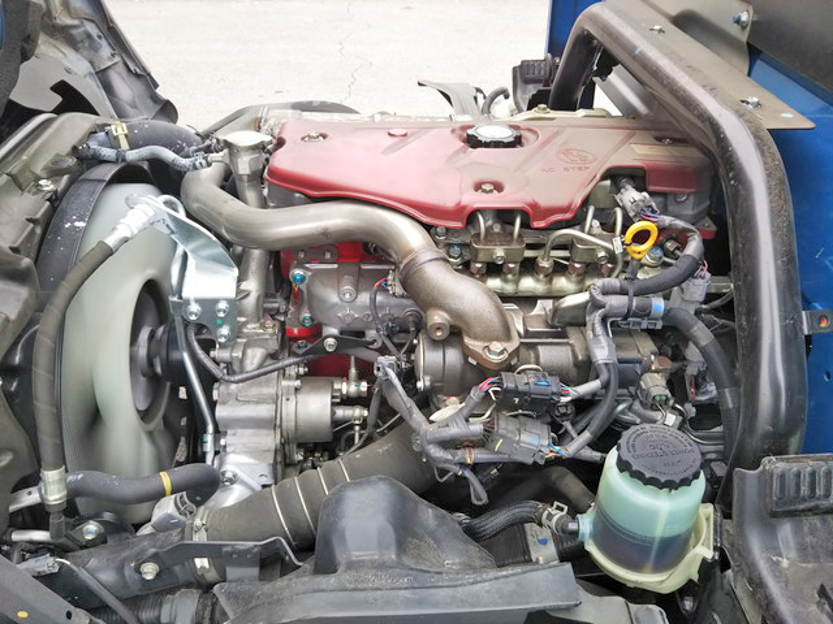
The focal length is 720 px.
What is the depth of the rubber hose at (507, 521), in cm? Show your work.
Edges: (463, 530), (546, 508)
Real size ~ 8.5 cm
Apparent size = sqrt((546 - 463)**2 + (530 - 508)**2) = 86 px
Distance from the camera = focal length * real size / apparent size = 720 * 8.5 / 86 = 71.2 cm
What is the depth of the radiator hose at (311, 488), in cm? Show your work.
Edges: (207, 539), (413, 447)
Real size ~ 23.7 cm
Apparent size = sqrt((413 - 207)**2 + (539 - 447)**2) = 226 px
Distance from the camera = focal length * real size / apparent size = 720 * 23.7 / 226 = 75.5 cm
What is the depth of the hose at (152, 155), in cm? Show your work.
Edges: (80, 147), (210, 164)
Real size ~ 16.8 cm
Apparent size = sqrt((210 - 80)**2 + (164 - 147)**2) = 131 px
Distance from the camera = focal length * real size / apparent size = 720 * 16.8 / 131 = 92.3 cm
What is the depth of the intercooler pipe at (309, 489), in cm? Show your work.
Edges: (193, 535), (412, 441)
Real size ~ 25.0 cm
Apparent size = sqrt((412 - 193)**2 + (535 - 441)**2) = 238 px
Distance from the camera = focal length * real size / apparent size = 720 * 25.0 / 238 = 75.6 cm
